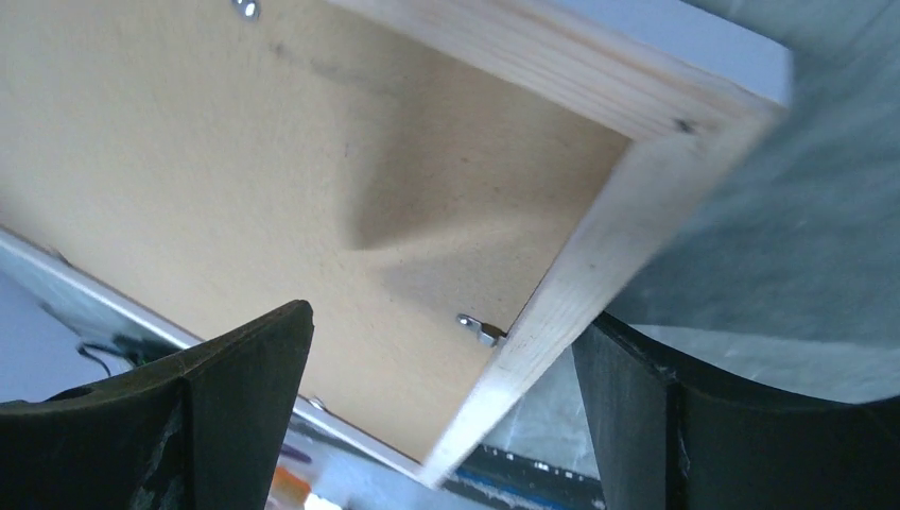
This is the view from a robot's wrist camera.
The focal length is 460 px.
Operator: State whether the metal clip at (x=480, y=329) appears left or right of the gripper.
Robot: right
